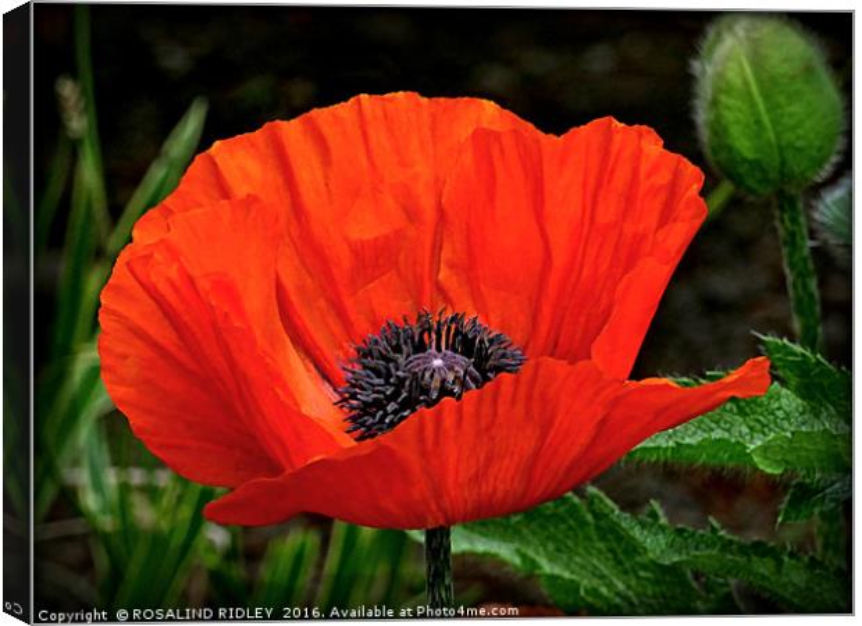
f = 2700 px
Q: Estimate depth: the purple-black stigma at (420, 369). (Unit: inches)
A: 18.7
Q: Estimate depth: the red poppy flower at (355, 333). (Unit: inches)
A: 19.6
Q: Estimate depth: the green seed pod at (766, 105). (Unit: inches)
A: 20.7
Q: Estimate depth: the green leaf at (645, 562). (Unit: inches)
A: 21.3
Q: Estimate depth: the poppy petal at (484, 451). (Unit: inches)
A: 16.7
